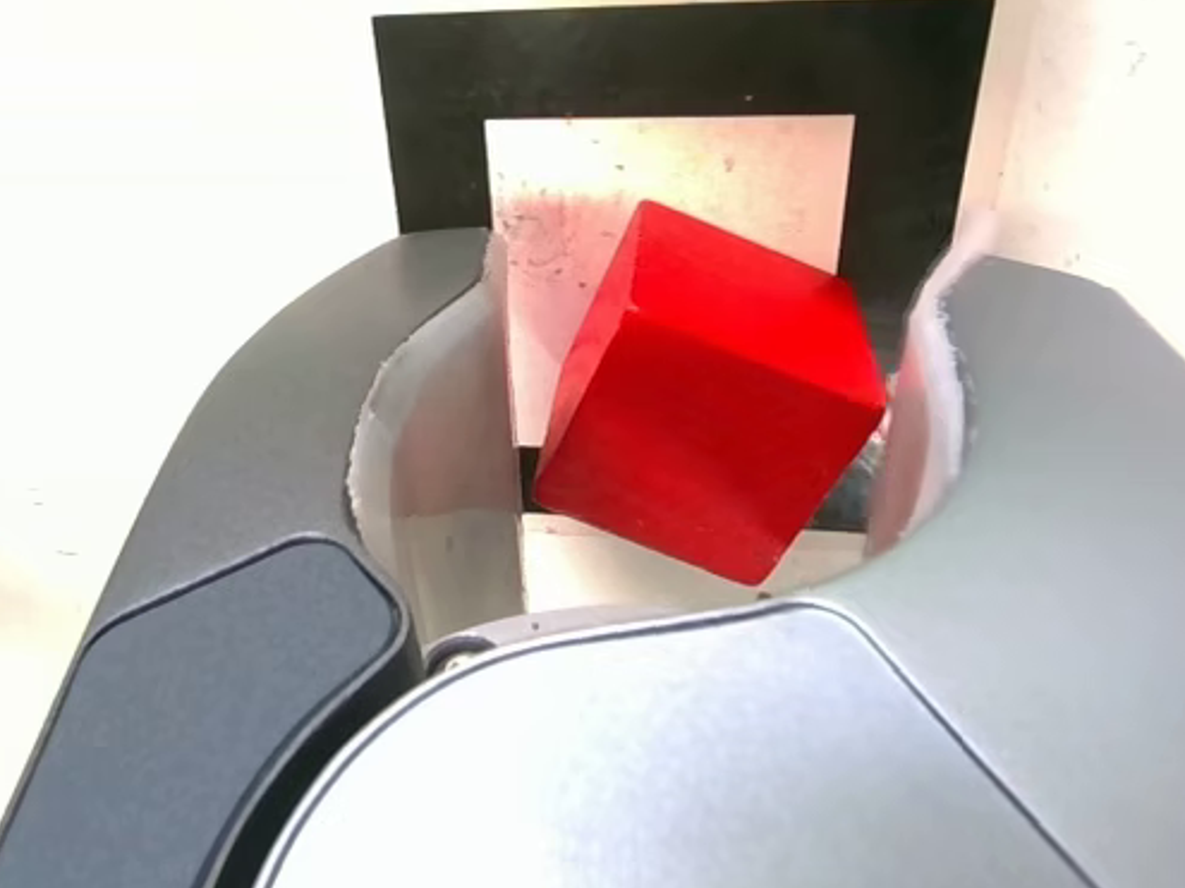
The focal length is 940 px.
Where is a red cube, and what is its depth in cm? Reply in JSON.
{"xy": [719, 391], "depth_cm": 13.6}
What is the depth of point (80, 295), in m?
0.198
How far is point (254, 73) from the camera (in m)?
0.166
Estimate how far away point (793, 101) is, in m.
0.152
